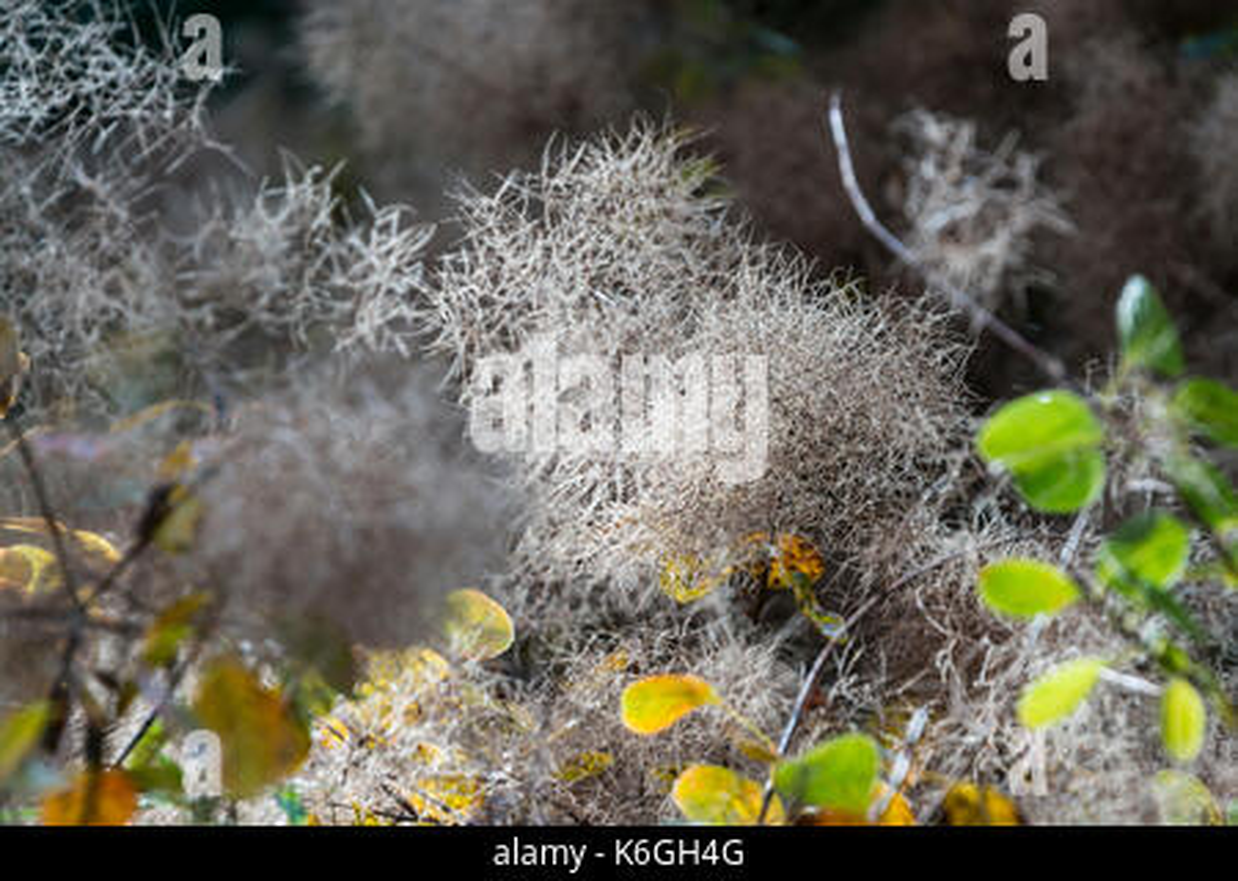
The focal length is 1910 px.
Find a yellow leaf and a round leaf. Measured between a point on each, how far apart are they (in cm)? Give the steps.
Yellow leaf: pixel (248, 728), depth ≈ 67.1 cm
Round leaf: pixel (1049, 450), depth ≈ 61.8 cm
Gap in the image plane ≈ 28.6 cm
Depth gap = 67.1 − 61.8 = 5.3 cm
Distance = √(gap in the image plane² + depth gap²) = √(28.6² + 5.3²) = 29.1 cm
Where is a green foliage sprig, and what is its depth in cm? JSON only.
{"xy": [1143, 540], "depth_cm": 62.5}
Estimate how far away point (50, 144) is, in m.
0.916
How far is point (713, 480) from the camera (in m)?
0.815
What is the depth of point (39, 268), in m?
0.913
